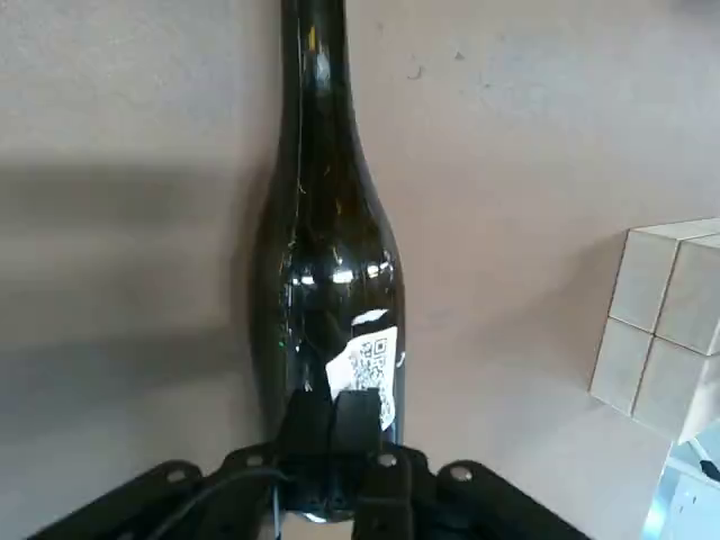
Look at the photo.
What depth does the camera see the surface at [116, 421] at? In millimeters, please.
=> About 242 millimeters.
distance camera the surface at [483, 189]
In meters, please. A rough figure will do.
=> About 0.33 meters.
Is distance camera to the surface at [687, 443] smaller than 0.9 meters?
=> No.
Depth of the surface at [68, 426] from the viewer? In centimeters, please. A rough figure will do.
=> About 23 centimeters.
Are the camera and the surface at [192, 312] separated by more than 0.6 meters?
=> No.
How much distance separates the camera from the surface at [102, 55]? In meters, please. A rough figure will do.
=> About 0.19 meters.
